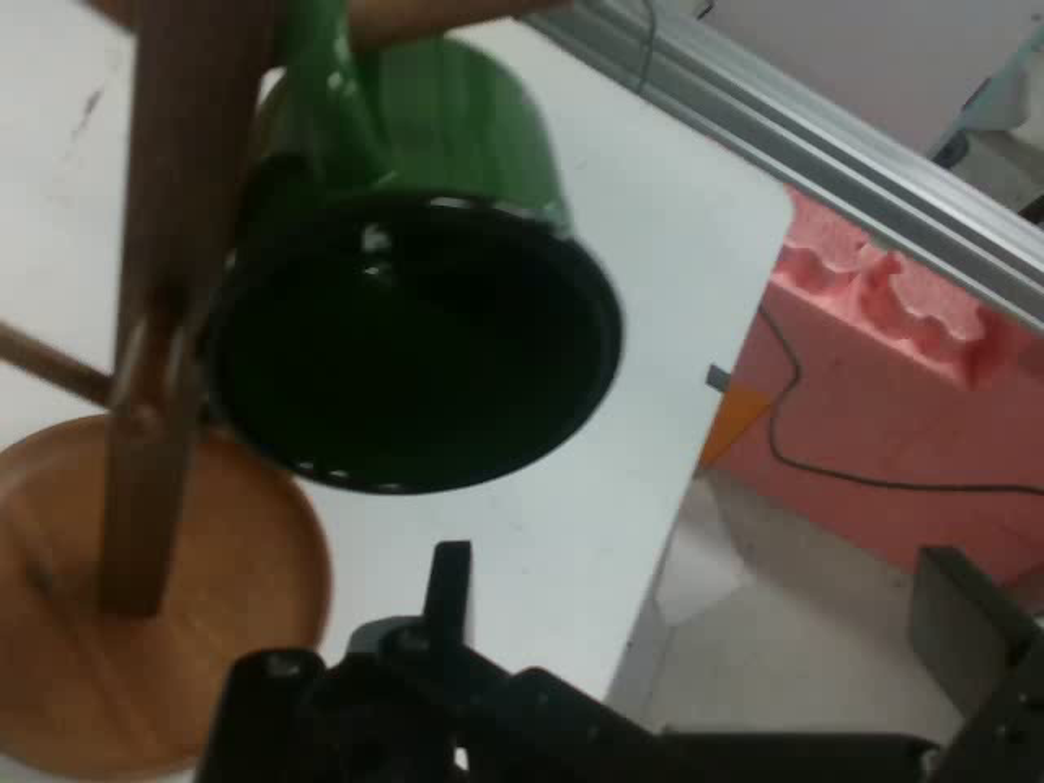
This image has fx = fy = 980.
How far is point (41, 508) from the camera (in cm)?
39.6
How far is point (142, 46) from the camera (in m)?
0.183
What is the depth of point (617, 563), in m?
0.477
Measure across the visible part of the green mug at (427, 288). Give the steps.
Actual size ≈ 10.7 cm
Opposite edges: (378, 491), (484, 53)
Apparent size = √((484 - 378)² + (491 - 53)²) = 451 px
